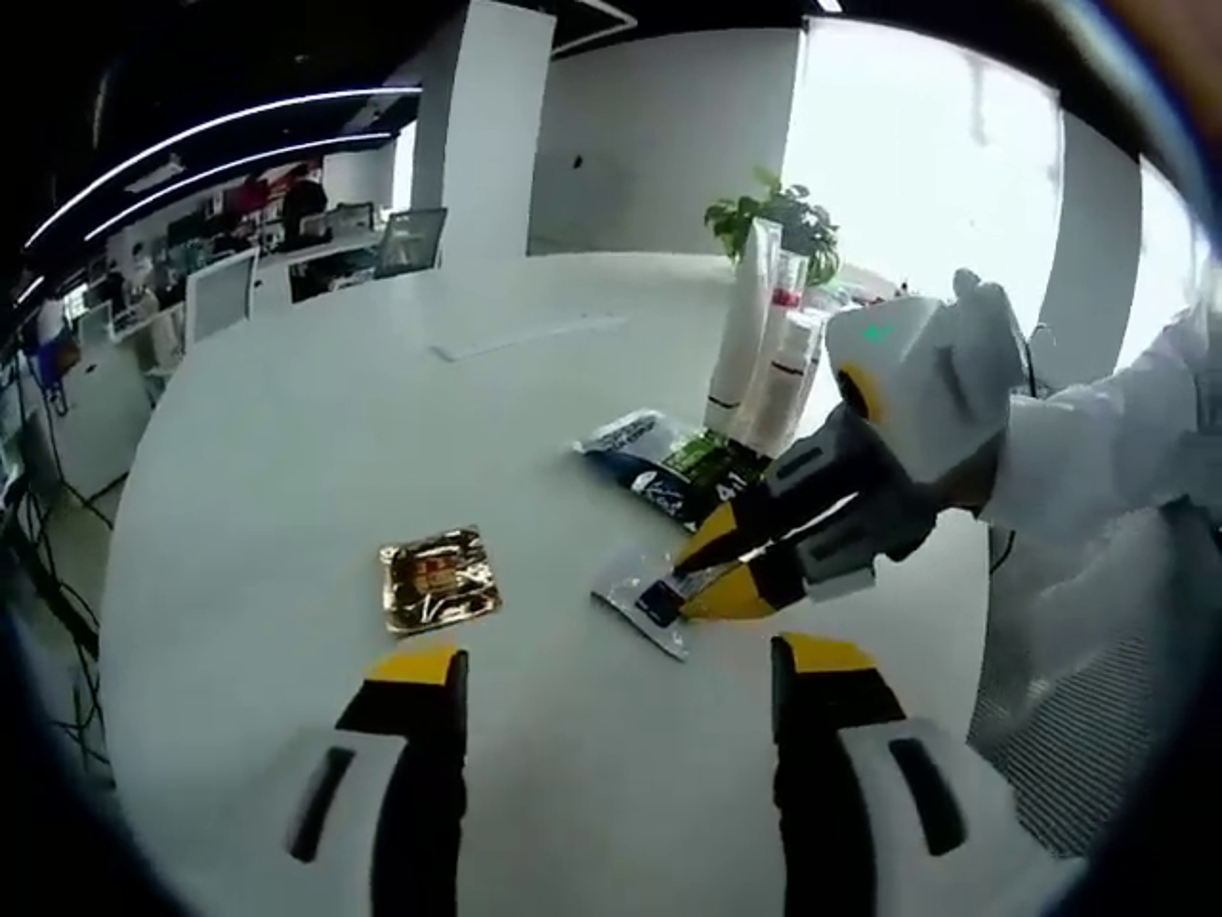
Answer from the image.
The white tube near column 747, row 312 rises 6.8 inches from the table.
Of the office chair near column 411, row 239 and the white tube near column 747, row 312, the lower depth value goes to the white tube.
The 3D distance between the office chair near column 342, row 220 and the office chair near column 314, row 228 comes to 11.3 inches.
